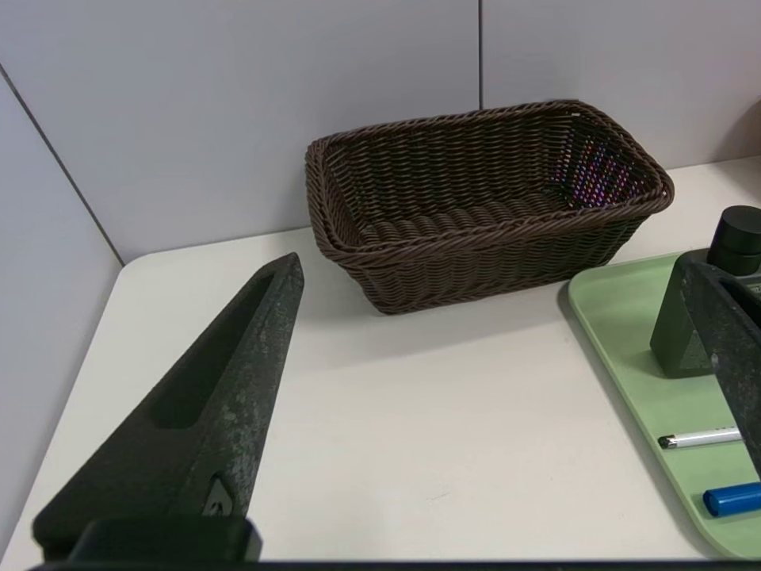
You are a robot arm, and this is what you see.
If you measured the dark brown basket at pixel (471, 205) with a tape, what would you get along its longest side?
1) 1119 millimeters
2) 716 millimeters
3) 294 millimeters
4) 459 millimeters
Answer: 3
Estimate the distance that separates the marker at pixel (724, 434) and the blue cap at pixel (742, 498).
1) 96 millimeters
2) 50 millimeters
3) 187 millimeters
Answer: 2
As seen in the photo, which lies farther from the camera: the dark brown basket at pixel (471, 205) or the marker at pixel (724, 434)?
1) the dark brown basket
2) the marker
Answer: 1
